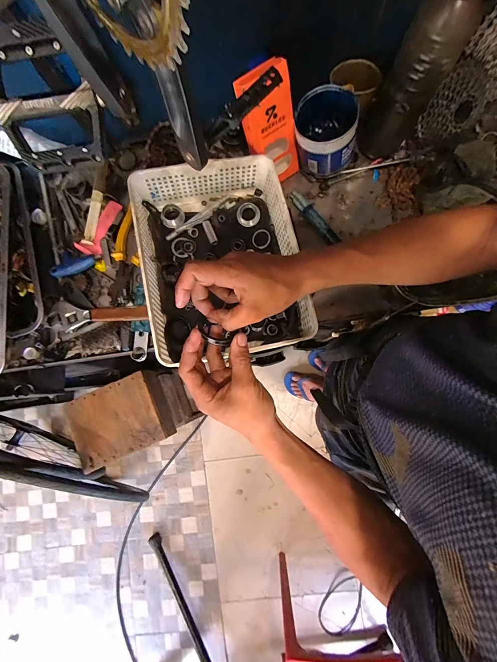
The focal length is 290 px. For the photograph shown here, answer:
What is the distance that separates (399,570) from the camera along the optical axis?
0.308 metres

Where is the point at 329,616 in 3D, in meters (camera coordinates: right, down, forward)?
(0.347, 1.216, 1.255)

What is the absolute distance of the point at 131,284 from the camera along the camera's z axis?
565 millimetres

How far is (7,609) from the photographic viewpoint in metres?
1.339

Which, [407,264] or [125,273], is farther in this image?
[125,273]

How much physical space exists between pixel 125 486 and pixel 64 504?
33.8 cm

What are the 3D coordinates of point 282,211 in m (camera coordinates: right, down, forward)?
(0.057, -0.203, 0.500)

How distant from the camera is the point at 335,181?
576 millimetres

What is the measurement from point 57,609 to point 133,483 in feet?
2.159

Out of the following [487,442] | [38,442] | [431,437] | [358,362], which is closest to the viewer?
[487,442]

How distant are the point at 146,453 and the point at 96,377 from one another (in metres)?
0.456

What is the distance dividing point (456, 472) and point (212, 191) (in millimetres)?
547

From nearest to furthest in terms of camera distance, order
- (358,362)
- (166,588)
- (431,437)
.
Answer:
(431,437)
(358,362)
(166,588)

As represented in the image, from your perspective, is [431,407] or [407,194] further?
[407,194]

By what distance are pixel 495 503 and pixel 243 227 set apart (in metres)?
0.507

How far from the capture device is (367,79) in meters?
0.491

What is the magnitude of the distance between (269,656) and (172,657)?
451 millimetres

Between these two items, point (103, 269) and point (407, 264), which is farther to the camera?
point (103, 269)

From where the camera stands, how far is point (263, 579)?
1294mm

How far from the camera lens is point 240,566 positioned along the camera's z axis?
51.48 inches

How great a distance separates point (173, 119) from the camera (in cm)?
28.5

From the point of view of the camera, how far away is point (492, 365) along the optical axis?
0.751ft

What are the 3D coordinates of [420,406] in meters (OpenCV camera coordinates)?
(0.167, 0.073, 0.286)
